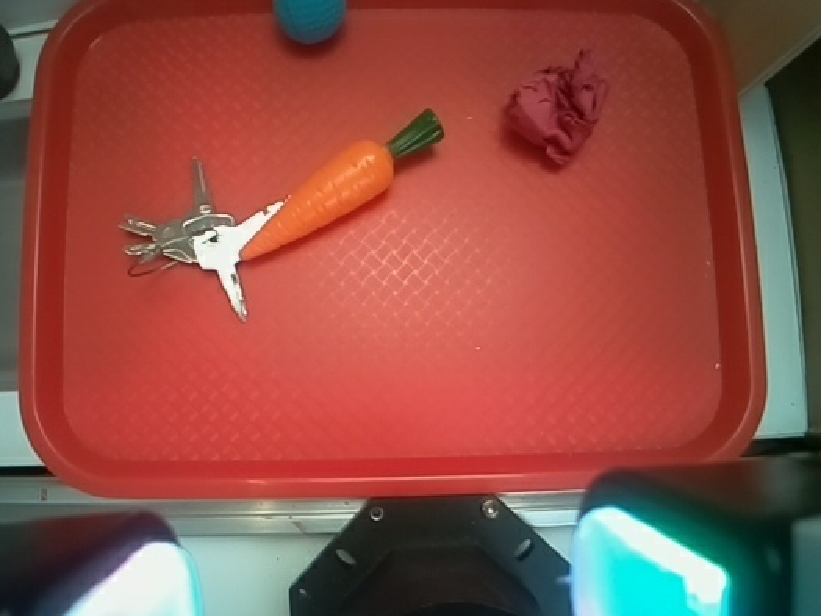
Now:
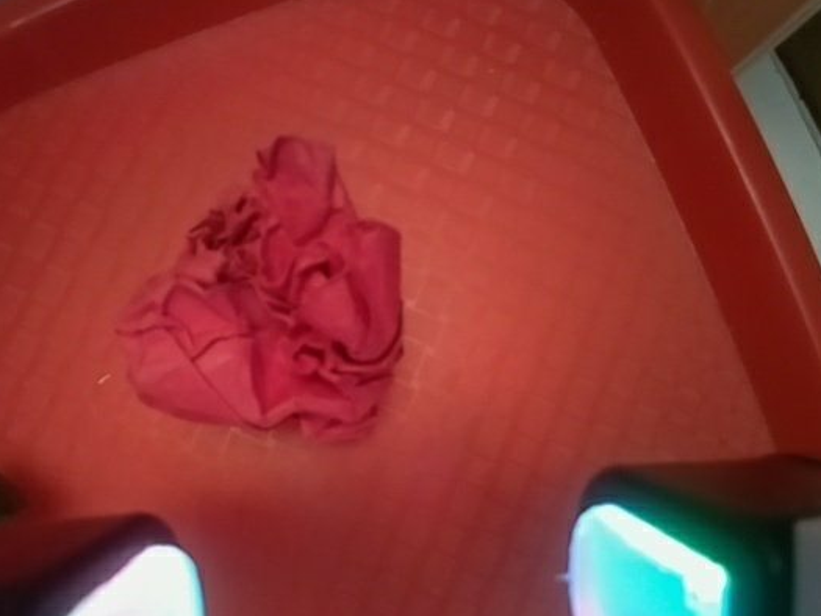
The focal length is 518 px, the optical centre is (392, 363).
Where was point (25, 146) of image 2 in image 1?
[461, 27]
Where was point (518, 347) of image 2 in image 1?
[620, 168]
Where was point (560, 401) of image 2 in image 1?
[630, 192]
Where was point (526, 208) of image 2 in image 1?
[641, 120]
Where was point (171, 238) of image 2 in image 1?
[506, 81]
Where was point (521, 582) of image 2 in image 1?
[592, 250]
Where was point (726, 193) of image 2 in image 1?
[718, 137]
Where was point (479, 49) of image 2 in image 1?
[643, 57]
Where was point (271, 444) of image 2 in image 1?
[519, 165]
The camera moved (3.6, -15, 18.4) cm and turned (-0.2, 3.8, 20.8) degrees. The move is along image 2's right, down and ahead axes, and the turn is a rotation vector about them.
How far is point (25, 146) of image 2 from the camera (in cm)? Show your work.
In image 1: (461, 27)
Lens distortion: too large to triangulate
Depth by eye ≈ 11.8 cm
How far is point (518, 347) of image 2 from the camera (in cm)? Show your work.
In image 1: (620, 168)
Lens distortion: small
Corrected for the turn = (620, 168) rotated by (0.2, -3.8, -20.8) degrees = (499, 109)
Disparity in y = 109 - 347 = -238 px
Pixels from centre = 109 - 363 = -254 px
Depth = (focal length * move down - pixels from centre * move ahead) / disparity = (518 * (-15) - (-254) * 18.4) / (-238) = (-7770 - (-4673.6)) / (-238) = -3096.4 / (-238) = 13.0 cm
